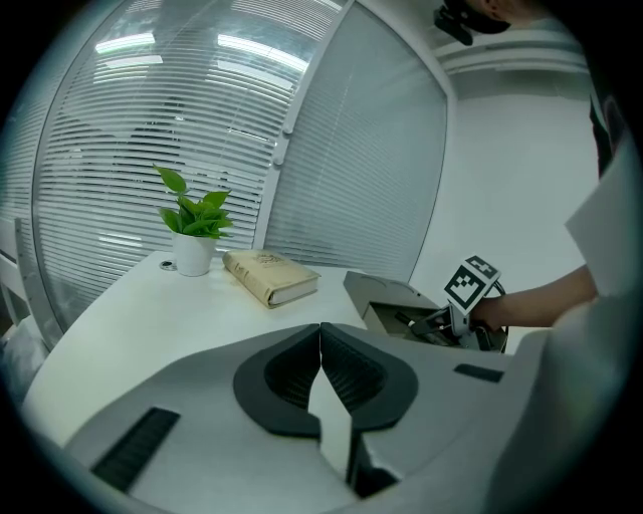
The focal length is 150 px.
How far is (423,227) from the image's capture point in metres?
0.960

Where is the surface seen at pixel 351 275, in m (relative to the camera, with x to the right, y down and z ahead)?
(0.091, 0.065, 0.451)

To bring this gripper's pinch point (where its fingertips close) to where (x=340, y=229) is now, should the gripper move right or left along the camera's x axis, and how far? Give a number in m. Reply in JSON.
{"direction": "right", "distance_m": 0.072}

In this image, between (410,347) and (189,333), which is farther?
(189,333)

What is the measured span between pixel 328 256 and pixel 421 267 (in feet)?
2.742

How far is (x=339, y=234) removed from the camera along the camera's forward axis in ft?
2.073

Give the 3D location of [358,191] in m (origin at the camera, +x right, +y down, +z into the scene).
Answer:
(0.158, -0.269, 0.609)

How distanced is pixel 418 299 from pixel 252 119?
0.723 meters

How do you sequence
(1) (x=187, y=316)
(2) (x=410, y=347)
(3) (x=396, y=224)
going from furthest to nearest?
(3) (x=396, y=224), (1) (x=187, y=316), (2) (x=410, y=347)

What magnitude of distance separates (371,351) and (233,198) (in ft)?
1.626

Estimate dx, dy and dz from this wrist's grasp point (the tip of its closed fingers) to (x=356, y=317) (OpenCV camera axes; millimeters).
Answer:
(70, 88, 206)

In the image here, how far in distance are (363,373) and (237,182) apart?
50.7 centimetres

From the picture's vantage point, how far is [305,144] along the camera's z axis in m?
0.450

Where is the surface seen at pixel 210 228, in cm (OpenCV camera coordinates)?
(-23.5, -5.5, 27.8)

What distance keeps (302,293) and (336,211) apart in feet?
1.229

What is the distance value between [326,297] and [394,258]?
68.3 cm

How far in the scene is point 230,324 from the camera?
0.200 meters

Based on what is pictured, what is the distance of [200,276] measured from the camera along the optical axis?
291mm

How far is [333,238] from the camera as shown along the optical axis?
2.048 feet

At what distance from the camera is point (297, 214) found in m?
0.522

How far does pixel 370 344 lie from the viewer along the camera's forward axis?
0.074m

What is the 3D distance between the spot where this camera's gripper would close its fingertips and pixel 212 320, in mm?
199

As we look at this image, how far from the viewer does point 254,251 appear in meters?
0.434

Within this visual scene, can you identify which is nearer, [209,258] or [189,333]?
[189,333]

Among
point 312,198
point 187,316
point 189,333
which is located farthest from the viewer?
point 312,198

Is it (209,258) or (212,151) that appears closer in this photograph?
(209,258)

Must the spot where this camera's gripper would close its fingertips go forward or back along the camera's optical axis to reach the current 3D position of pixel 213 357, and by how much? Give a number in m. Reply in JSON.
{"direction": "back", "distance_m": 0.056}
